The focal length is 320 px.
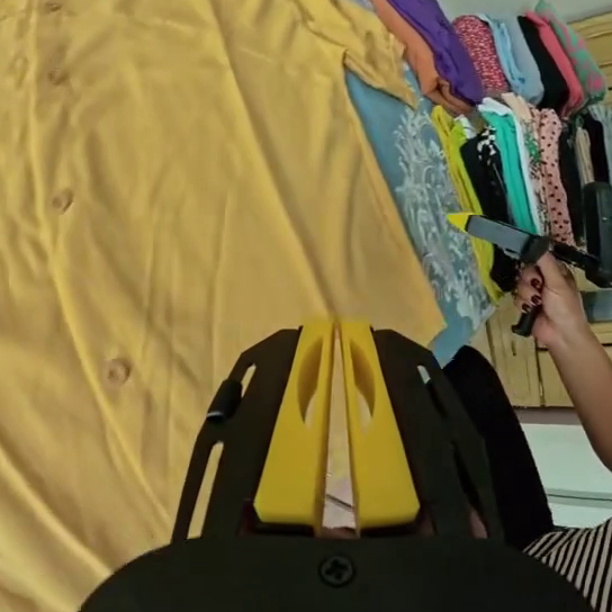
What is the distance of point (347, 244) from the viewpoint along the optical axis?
298 millimetres

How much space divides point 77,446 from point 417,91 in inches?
26.64

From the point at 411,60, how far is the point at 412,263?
0.438m

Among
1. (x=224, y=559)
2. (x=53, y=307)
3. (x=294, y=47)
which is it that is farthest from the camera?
(x=294, y=47)

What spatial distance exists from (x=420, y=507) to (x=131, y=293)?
0.193m

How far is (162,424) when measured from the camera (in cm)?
18.1

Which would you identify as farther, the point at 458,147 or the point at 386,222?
the point at 458,147

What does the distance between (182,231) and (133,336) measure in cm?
7.9

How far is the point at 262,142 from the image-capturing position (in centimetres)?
25.6

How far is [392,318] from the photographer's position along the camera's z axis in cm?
31.7

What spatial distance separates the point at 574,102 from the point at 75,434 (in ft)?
4.178

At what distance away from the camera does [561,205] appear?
42.8 centimetres

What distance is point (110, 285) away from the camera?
0.581ft

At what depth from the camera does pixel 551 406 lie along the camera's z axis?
4.343 ft

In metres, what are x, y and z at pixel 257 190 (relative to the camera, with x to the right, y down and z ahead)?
(-0.041, -0.094, 0.250)

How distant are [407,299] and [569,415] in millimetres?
1635

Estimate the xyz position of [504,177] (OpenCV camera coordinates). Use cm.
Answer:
(34.1, -23.4, 46.5)

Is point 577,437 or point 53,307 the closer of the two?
point 53,307

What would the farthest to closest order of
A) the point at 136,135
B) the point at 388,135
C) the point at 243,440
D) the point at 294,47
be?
the point at 388,135
the point at 294,47
the point at 136,135
the point at 243,440

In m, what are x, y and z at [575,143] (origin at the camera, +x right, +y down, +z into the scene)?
(0.730, -0.476, 0.614)

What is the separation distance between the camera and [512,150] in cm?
44.6

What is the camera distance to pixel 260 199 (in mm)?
251

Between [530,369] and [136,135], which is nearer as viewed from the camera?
[136,135]
